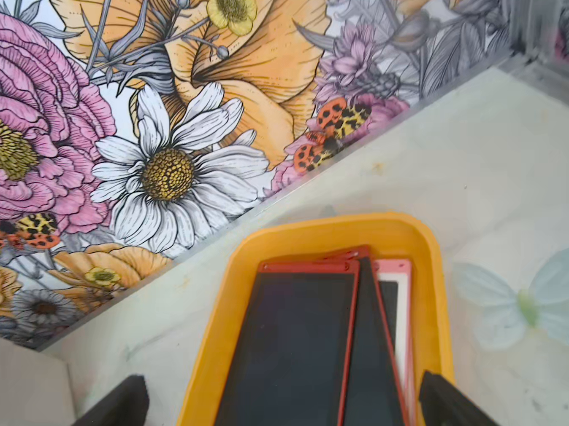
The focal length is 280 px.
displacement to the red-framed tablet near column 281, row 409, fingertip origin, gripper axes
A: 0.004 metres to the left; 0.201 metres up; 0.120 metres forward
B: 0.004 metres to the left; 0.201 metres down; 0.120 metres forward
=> B: 0.004 metres to the left; 0.201 metres down; 0.120 metres forward
